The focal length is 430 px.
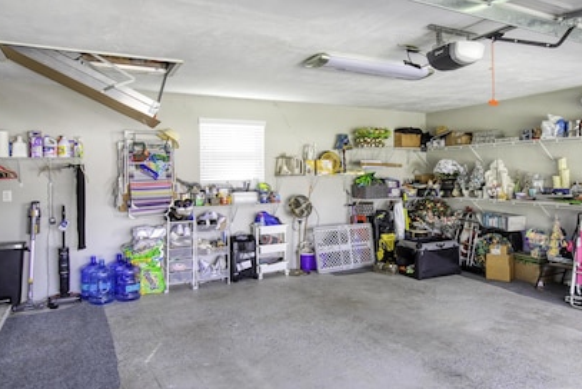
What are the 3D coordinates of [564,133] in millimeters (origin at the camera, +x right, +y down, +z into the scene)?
(3574, -795, 5382)

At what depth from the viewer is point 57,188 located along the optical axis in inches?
219

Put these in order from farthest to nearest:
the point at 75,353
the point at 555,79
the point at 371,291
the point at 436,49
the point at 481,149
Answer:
1. the point at 481,149
2. the point at 371,291
3. the point at 555,79
4. the point at 75,353
5. the point at 436,49

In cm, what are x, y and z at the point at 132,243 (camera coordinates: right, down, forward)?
(-207, 65, 588)

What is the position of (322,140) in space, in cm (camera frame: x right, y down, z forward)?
(54, -88, 707)

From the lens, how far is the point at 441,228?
23.8ft

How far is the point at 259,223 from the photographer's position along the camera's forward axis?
6.48 m

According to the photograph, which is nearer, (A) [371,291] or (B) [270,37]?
(B) [270,37]

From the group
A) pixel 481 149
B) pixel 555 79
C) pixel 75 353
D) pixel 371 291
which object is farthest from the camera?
pixel 481 149

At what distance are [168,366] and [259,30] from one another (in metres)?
2.74

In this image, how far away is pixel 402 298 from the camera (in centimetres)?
527

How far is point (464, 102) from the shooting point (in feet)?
21.3

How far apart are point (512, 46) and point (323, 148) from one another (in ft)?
12.6

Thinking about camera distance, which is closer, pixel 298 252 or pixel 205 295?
pixel 205 295

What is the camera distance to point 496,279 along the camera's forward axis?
234 inches

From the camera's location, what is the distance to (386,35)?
3.29 metres

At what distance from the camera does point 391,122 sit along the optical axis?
7.66m

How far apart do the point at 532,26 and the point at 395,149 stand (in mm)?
4929

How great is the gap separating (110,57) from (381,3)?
275cm

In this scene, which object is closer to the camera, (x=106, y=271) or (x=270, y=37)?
(x=270, y=37)

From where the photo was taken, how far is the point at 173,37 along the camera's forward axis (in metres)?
3.47

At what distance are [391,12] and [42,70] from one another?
315 cm

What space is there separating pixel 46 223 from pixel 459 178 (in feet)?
19.6
